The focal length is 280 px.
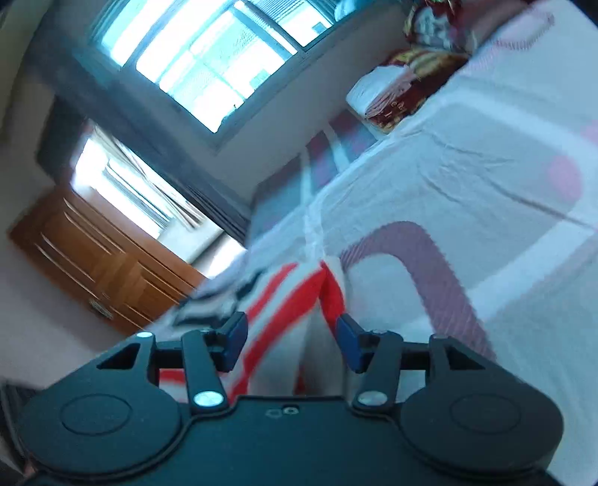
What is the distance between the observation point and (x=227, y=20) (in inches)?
51.06

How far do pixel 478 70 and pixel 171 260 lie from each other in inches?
98.79

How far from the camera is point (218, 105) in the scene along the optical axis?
1.66 metres

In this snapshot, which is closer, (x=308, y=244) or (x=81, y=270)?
(x=308, y=244)

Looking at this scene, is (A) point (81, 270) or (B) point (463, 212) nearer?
(B) point (463, 212)

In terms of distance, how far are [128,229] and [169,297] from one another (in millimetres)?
750

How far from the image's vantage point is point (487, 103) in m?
0.20

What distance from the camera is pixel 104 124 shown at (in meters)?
1.39

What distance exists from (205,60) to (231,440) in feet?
6.66

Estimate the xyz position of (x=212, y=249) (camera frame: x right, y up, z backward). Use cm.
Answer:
(-104.6, 6.7, -345.9)

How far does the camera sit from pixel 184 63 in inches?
57.18

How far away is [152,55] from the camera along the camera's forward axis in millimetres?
1370

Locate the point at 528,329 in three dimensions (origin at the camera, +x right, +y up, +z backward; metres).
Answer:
(0.111, -0.035, -0.094)

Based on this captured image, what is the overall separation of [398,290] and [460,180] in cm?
10.1

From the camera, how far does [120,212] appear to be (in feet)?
7.23

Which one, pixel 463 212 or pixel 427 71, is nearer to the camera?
pixel 463 212

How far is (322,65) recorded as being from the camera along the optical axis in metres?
1.40

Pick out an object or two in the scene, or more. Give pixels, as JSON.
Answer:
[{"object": "sweater", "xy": [283, 299]}]
